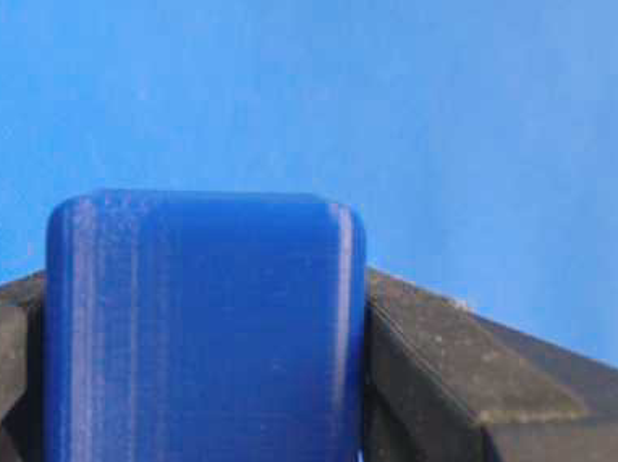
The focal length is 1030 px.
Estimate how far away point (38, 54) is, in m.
0.283
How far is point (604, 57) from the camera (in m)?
0.285
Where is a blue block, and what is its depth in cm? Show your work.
Position in the image: (204, 351)
Edge pixels: (45, 350), (363, 357)
Size in the image = sqrt((363 - 45)^2 + (357 - 350)^2) = 318 px
True size: about 4.0 cm
Depth = focal length * true size / size in the image = 1030 * 4.0 / 318 = 13.0 cm
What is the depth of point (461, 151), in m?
0.285
